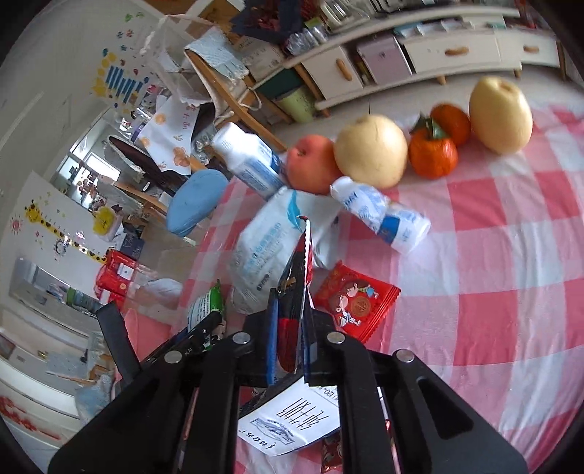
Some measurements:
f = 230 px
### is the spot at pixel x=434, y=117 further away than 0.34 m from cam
Nope

